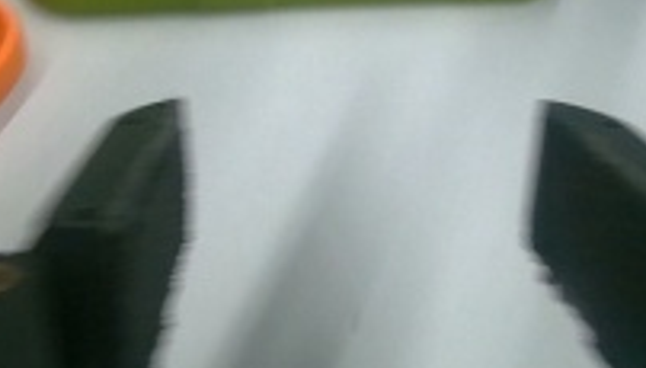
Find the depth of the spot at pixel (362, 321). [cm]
approximately 15.2 centimetres

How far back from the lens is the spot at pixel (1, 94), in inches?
approximately 6.1 inches

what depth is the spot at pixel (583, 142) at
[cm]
approximately 8.9 centimetres

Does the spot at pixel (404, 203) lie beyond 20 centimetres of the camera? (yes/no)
no

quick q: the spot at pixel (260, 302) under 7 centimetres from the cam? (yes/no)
no

